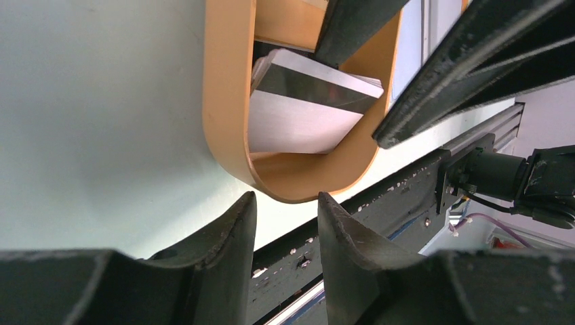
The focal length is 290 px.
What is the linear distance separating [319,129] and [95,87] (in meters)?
0.104

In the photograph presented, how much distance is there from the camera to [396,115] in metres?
0.099

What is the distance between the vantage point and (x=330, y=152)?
185mm

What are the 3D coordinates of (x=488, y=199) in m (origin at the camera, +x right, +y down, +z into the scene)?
(0.314, 0.056, 0.454)

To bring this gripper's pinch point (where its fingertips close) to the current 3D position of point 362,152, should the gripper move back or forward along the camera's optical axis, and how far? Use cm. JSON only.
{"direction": "forward", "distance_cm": 2.9}

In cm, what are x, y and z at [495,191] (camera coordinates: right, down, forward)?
(27.3, 3.8, 38.3)

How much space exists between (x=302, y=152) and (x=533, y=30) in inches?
4.38

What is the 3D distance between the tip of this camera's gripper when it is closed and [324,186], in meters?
0.024

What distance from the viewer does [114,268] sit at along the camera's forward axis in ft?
0.109

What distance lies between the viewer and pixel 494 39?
0.071 metres

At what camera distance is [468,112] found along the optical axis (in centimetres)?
40.0

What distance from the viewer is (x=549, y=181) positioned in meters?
0.331

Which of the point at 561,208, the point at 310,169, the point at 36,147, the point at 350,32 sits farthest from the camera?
the point at 561,208

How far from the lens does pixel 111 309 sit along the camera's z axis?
0.033 metres

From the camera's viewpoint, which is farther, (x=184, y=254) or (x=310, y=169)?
(x=310, y=169)

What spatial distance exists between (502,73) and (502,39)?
0.030 meters

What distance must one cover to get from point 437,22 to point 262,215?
227 mm

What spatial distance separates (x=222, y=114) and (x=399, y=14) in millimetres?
111

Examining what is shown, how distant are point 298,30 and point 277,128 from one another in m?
0.065

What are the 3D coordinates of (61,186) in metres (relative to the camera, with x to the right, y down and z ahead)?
(-0.087, 0.009, 0.111)

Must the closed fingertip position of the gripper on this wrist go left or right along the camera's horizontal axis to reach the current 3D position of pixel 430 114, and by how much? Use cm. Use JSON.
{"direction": "right", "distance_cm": 5.0}

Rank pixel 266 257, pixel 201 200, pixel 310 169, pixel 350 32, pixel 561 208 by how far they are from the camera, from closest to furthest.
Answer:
pixel 350 32 < pixel 201 200 < pixel 310 169 < pixel 266 257 < pixel 561 208

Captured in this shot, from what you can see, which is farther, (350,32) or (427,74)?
(350,32)

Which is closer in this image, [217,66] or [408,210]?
[217,66]

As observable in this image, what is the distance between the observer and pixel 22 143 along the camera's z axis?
10.1cm

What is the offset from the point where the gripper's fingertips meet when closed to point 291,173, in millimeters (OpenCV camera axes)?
(3, -12, 19)

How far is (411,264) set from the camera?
41 mm
